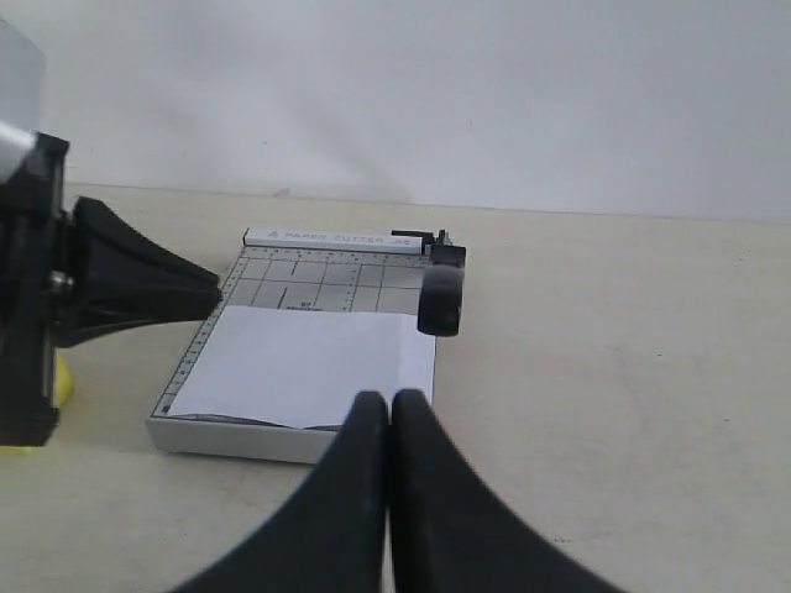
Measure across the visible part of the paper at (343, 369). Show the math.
Real size ≈ 17.1 cm
Opposite edges: (195, 363), (432, 374)
Size in the image = √((432 − 195)² + (374 − 363)²) = 237 px
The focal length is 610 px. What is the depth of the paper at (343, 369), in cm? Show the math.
Depth = focal length × real size / size in the image = 610 × 17.1 / 237 = 44.0 cm
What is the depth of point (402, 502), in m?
0.089
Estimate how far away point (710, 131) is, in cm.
60.7
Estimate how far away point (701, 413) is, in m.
0.449
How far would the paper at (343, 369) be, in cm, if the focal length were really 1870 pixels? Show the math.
Depth = focal length × real size / size in the image = 1870 × 17.1 / 237 = 134.9 cm
